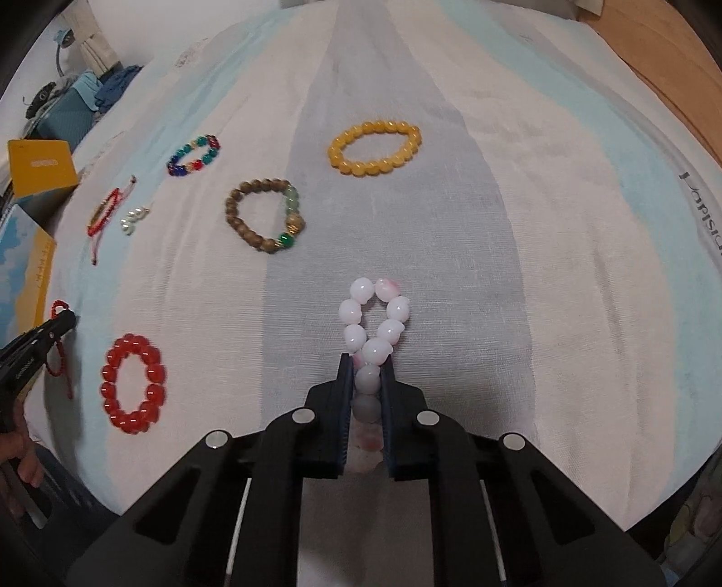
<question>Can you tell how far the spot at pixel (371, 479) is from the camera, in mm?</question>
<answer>~110 mm.</answer>
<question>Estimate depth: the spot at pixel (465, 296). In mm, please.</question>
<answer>~140 mm.</answer>
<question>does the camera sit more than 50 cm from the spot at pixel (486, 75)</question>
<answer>Nope.</answer>
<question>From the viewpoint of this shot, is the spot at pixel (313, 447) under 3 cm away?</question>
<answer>Nope.</answer>
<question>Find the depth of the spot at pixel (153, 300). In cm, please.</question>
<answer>~16.1 cm.</answer>
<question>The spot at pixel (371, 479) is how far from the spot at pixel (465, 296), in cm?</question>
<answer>~10.4 cm.</answer>
